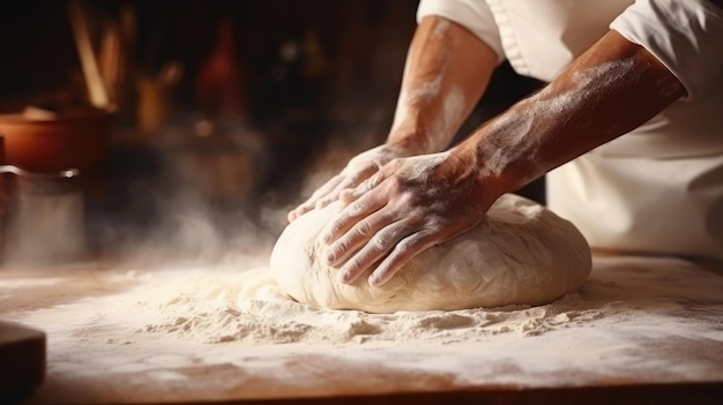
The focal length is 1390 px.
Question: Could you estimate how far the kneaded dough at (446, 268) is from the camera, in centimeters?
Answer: I'd estimate 152 centimeters.

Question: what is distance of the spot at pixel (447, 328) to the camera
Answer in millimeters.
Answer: The camera is 1471 millimeters from the spot at pixel (447, 328).

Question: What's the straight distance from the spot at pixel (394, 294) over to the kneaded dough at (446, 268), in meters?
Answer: I'd say 0.06 meters.

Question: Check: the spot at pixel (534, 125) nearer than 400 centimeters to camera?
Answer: Yes

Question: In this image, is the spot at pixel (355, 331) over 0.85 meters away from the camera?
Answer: Yes

